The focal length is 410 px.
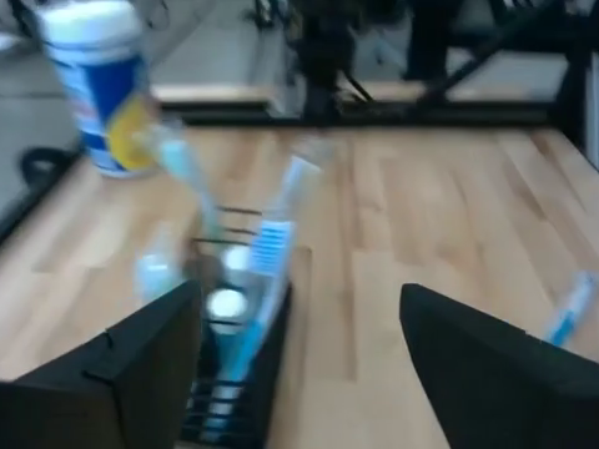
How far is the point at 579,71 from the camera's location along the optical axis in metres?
0.606

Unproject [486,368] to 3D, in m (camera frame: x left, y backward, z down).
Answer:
(-0.033, -0.074, 0.026)

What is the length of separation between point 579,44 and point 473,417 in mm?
674

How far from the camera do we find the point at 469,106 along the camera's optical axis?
75.8 centimetres

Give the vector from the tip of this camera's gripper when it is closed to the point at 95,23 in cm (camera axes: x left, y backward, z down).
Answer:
(22.2, -30.9, -23.8)

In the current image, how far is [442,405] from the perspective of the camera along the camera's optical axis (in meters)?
0.089

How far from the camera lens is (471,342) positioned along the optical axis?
78mm

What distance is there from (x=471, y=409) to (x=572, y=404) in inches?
0.97

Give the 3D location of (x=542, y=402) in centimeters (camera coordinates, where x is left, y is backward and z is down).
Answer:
(-3.6, -6.2, 2.6)

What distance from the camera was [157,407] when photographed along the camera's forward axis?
74 millimetres

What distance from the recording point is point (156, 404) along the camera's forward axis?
0.239 feet

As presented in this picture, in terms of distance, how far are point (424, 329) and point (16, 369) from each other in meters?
0.407

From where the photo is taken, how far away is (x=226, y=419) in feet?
0.904

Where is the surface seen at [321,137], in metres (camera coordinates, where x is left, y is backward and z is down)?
(-0.037, -0.734, -0.155)

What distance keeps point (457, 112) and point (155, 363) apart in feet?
2.589

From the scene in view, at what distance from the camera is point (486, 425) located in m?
0.075

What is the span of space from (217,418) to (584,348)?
1.156 ft

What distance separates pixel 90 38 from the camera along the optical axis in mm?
422
